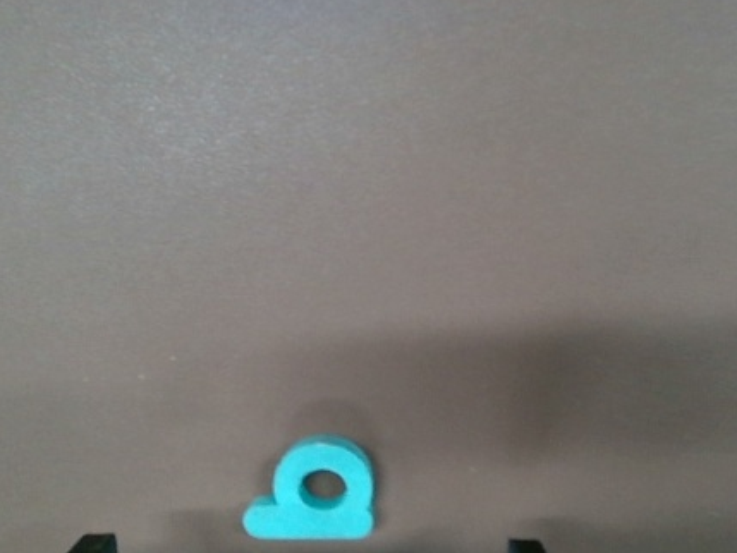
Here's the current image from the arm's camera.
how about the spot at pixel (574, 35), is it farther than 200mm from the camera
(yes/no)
no
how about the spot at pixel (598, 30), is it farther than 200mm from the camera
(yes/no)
no
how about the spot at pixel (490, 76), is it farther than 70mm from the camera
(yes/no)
yes
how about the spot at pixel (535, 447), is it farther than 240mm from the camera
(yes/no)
no
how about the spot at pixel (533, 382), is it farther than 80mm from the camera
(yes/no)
yes
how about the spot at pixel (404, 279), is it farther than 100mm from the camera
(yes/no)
yes
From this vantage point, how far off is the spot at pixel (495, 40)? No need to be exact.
159mm
